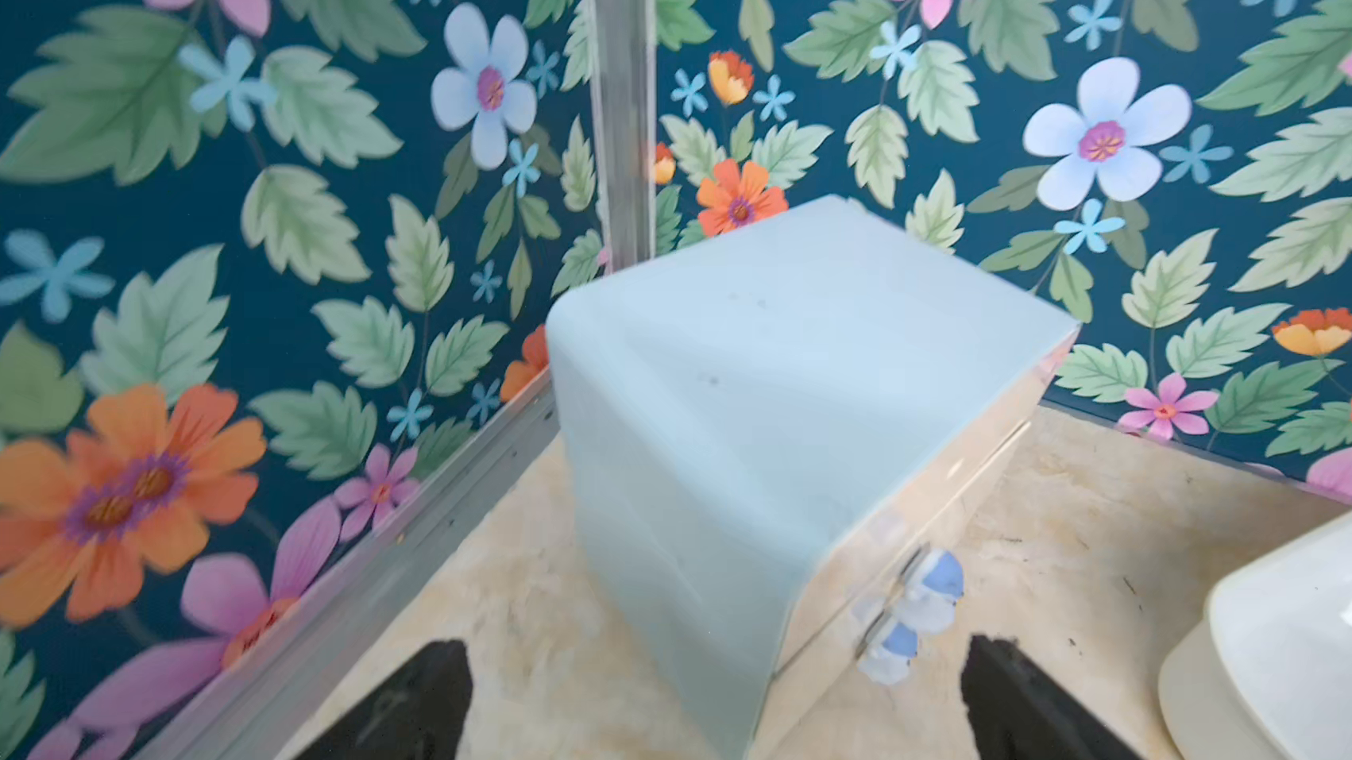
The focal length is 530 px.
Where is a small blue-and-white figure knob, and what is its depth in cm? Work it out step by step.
Location: (935, 578)
Edge pixels: (916, 631), (947, 551)
Apparent size = √((947 - 916)² + (631 - 551)²) = 86 px
Actual size ≈ 3.2 cm
Depth = focal length × actual size / apparent size = 530 × 3.2 / 86 = 19.7 cm
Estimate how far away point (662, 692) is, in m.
0.255
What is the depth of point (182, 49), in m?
0.205
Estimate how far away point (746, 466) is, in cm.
14.8
